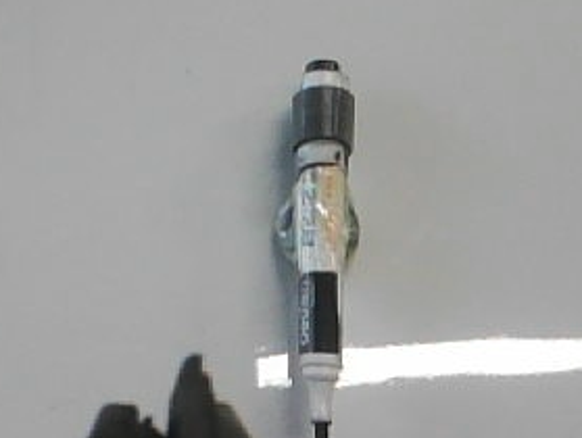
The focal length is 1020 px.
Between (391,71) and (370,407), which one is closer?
(370,407)

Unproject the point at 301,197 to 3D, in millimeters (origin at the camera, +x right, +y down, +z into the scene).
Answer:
(4, -8, 365)

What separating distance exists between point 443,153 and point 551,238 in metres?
0.051

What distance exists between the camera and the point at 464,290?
38.9cm

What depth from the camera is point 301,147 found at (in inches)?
14.50

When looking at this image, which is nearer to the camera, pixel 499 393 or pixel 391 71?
pixel 499 393

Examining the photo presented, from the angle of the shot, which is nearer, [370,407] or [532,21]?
[370,407]

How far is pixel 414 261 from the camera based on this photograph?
0.390 m

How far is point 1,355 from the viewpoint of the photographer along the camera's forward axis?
368mm

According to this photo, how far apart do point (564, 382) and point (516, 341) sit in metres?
0.022

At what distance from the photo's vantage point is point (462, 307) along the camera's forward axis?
15.26 inches

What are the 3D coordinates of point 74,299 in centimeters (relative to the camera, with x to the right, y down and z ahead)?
(-8.1, 3.0, 37.5)

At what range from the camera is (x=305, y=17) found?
409 millimetres

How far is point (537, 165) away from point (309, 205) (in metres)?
0.096

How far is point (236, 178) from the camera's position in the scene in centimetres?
39.2

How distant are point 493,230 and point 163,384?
0.136 meters

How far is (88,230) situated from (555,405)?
0.182 meters

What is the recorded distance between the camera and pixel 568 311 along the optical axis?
391mm

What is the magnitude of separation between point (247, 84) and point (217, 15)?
0.101ft

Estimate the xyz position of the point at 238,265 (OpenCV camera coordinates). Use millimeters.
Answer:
(-20, 18, 384)

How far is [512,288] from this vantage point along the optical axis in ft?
1.283
